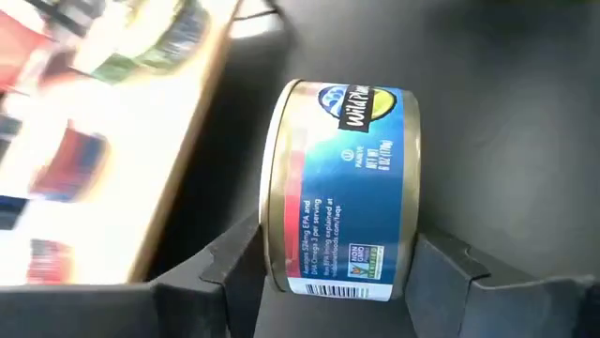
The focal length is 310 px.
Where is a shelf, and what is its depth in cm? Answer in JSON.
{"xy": [113, 169], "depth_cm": 26.0}
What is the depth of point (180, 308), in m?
0.040
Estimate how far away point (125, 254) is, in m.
0.206
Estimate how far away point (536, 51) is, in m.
0.165
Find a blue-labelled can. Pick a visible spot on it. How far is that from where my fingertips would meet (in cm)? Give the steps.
Where the fingertips would meet: pixel (330, 225), depth ≈ 11.0 cm
Blue-labelled can: pixel (342, 189), depth ≈ 8.1 cm
Ahead = object depth - fingertip depth = 8.1 - 11.0 = -2.9 cm
Right of the fingertips ≈ 0.1 cm
Down from the fingertips ≈ -1.4 cm
Total distance = √(ahead² + right² + down²) = √((-2.9)² + 0.1² + (-1.4)²) = 3.2 cm
